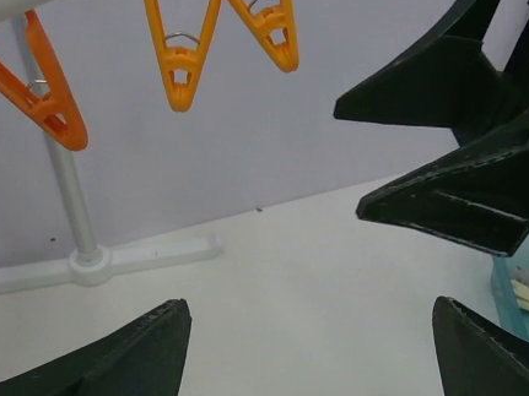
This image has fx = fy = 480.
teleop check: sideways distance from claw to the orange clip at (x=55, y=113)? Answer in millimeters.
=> 118 to the left
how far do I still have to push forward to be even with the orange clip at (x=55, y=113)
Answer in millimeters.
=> 109
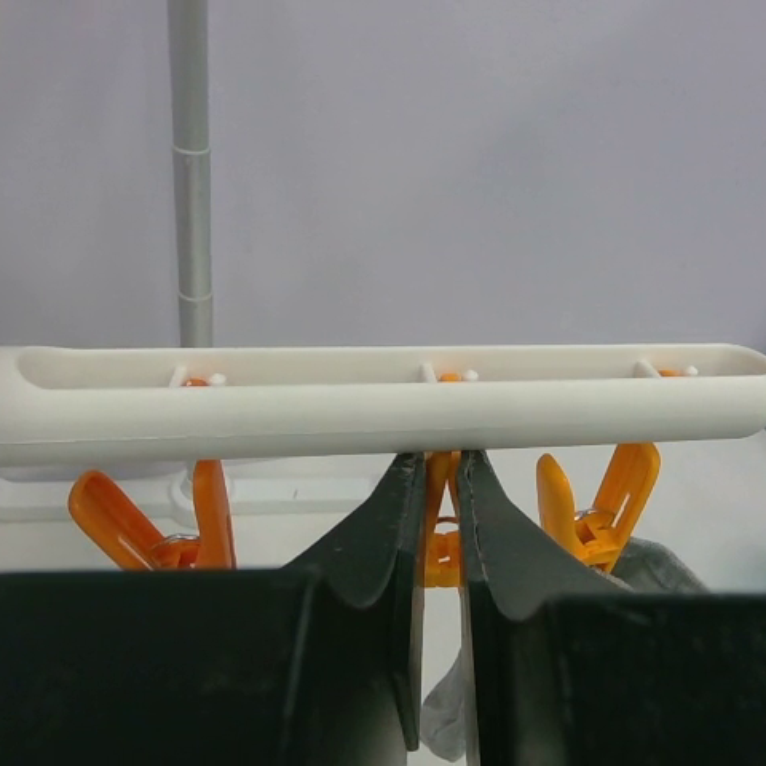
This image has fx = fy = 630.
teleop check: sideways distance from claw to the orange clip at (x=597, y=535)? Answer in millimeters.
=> 42 to the right
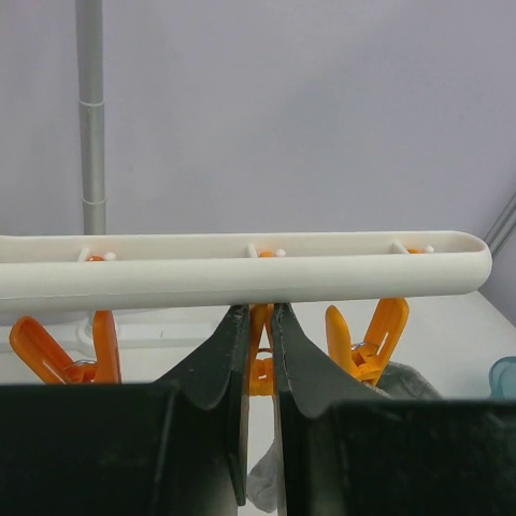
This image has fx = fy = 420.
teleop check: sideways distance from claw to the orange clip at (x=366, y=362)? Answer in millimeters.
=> 42 to the right
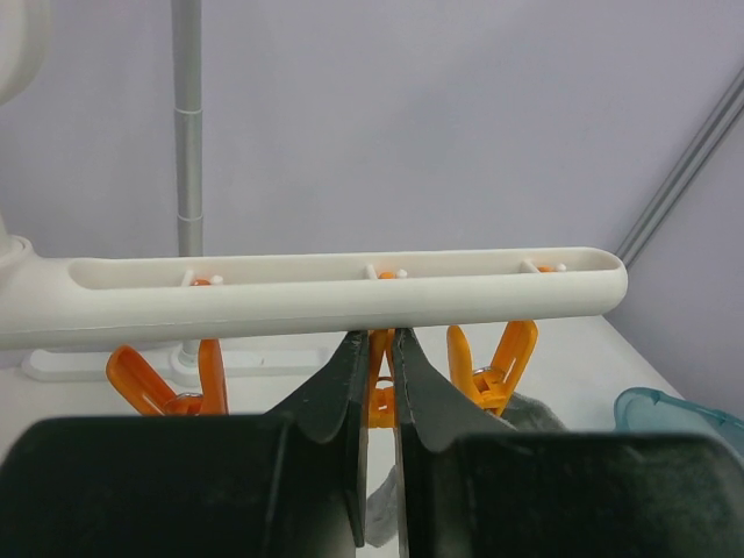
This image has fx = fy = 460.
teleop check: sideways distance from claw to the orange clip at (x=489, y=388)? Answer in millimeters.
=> 40 to the right
